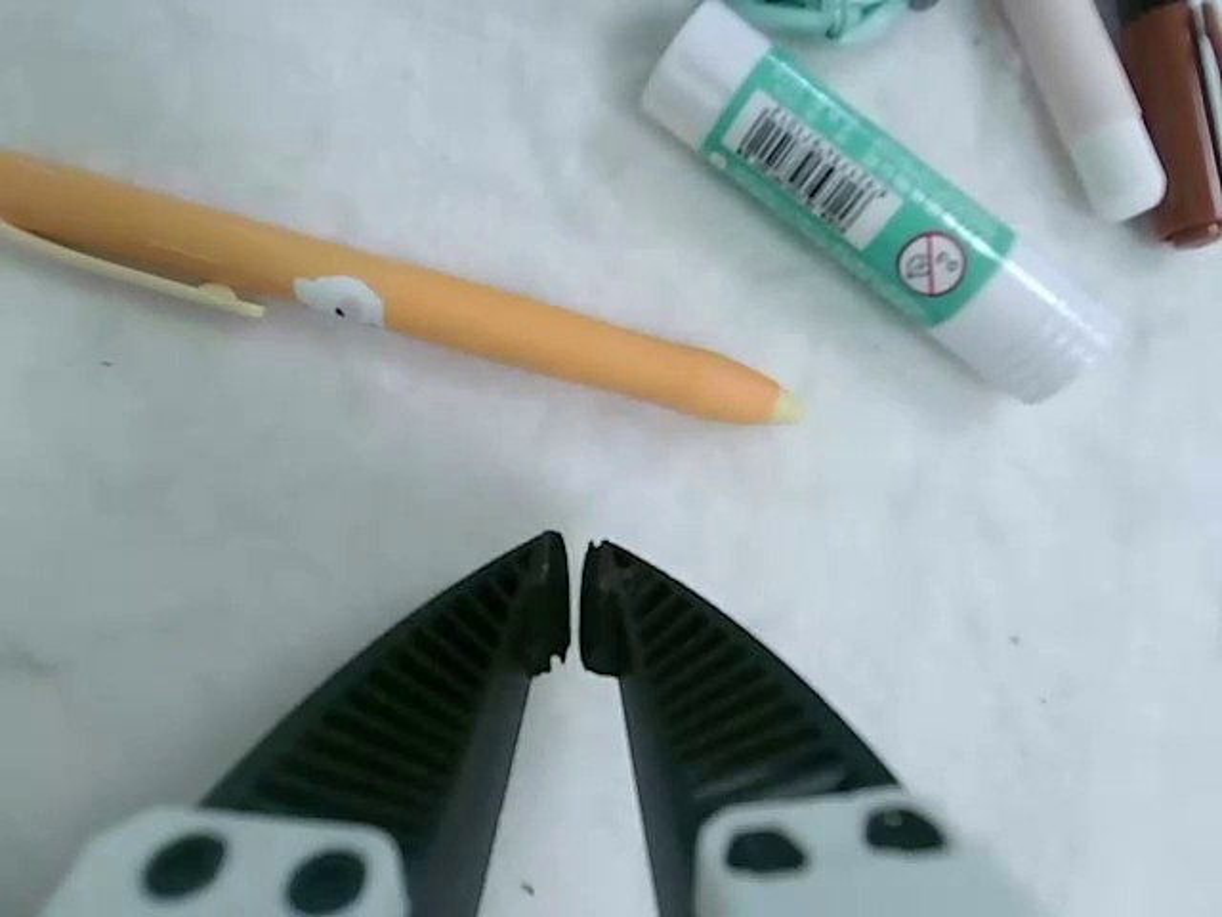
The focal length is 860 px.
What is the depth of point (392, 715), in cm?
9.8
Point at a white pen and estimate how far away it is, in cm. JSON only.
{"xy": [1079, 98], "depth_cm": 15.5}
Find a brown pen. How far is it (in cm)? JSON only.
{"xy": [1169, 134], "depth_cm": 15.5}
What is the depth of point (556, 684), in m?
0.146
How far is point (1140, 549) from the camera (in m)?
0.166
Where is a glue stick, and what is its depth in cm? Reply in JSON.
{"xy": [879, 201], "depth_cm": 14.4}
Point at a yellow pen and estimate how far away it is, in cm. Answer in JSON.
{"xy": [384, 295], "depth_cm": 13.2}
